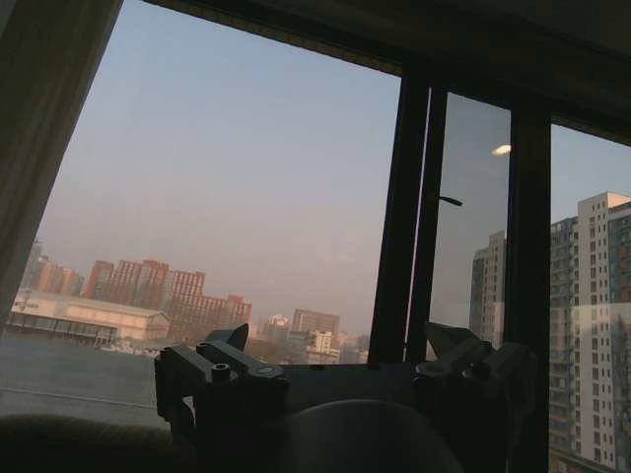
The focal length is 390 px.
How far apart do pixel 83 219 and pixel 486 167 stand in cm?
142.8

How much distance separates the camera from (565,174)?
5.149 feet

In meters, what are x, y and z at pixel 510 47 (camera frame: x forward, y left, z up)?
(1.457, -0.739, 0.739)

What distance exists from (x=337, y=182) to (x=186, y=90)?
1.965 ft

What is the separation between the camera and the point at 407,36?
143.5 cm

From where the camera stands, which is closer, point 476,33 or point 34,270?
point 34,270

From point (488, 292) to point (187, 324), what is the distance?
1.045 m

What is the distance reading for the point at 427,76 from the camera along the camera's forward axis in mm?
1531

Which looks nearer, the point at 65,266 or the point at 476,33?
the point at 65,266

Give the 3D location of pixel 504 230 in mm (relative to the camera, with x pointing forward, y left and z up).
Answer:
(1480, -723, 48)

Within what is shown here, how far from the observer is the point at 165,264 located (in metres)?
1.184

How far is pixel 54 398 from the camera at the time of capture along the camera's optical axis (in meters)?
1.052

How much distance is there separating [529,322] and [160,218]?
4.329 feet

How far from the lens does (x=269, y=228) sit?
1281 mm

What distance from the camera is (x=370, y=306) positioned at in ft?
4.298

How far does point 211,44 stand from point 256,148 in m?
0.413

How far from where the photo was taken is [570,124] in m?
1.621

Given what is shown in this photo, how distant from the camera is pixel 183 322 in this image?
3.824ft

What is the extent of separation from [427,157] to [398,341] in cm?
68.2

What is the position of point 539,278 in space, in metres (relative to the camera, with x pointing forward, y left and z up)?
(1.433, -0.834, -0.133)

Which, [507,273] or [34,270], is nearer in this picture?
[34,270]
